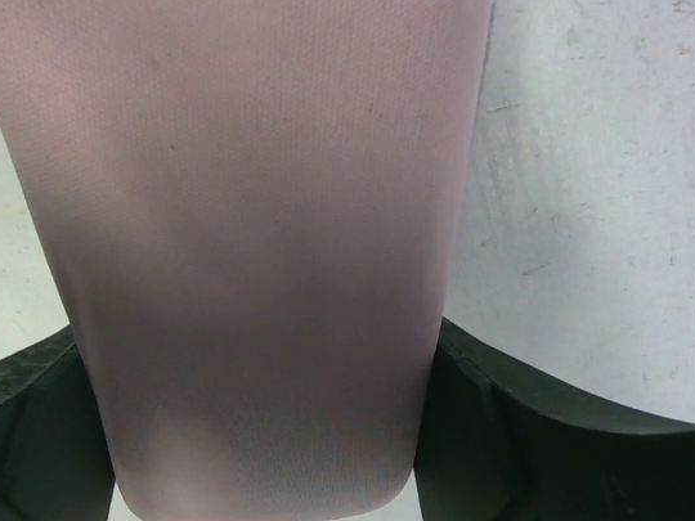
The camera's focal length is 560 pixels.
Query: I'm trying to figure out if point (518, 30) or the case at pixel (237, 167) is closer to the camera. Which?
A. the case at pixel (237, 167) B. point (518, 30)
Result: A
